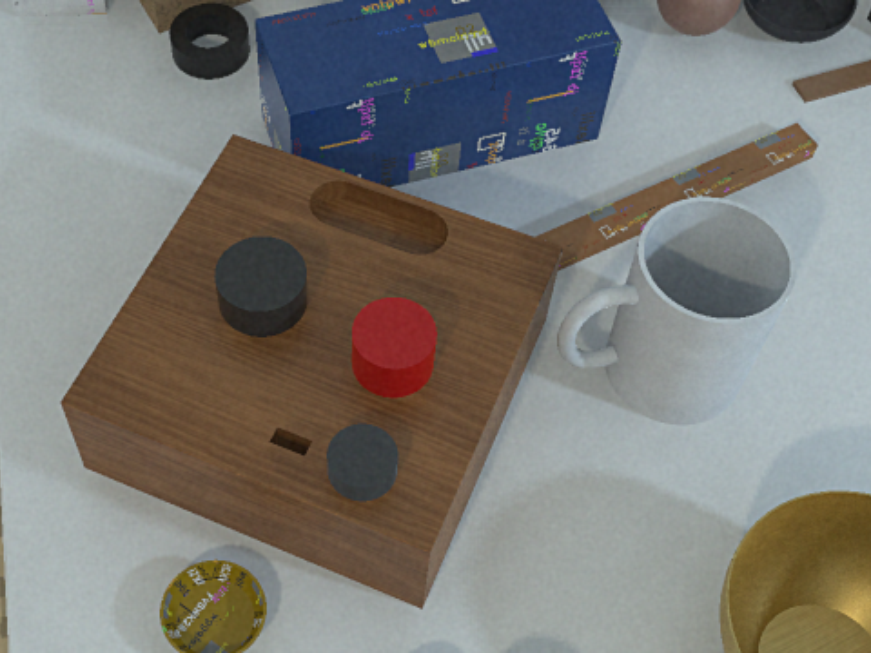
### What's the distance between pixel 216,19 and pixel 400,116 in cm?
19.1 centimetres

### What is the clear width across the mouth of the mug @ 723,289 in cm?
7.5 centimetres

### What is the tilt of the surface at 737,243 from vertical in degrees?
0°

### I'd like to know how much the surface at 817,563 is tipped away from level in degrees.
54°

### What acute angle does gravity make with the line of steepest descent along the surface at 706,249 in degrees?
0°

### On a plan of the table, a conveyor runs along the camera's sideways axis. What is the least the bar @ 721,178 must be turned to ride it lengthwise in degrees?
30°

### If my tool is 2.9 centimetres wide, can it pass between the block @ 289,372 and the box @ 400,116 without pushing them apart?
Nope

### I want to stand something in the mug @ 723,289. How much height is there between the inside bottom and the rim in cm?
10.2 centimetres

